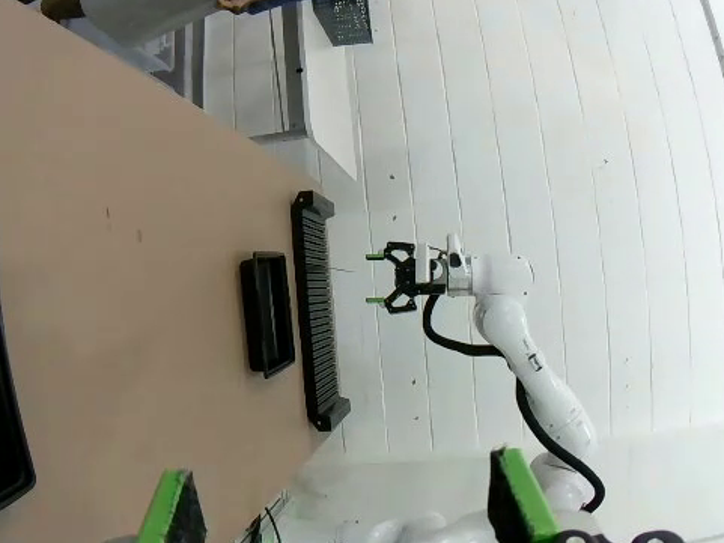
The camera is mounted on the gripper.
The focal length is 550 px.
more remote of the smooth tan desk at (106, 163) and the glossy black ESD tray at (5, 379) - the smooth tan desk
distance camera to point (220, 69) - 2.50 metres
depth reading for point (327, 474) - 2.25 metres
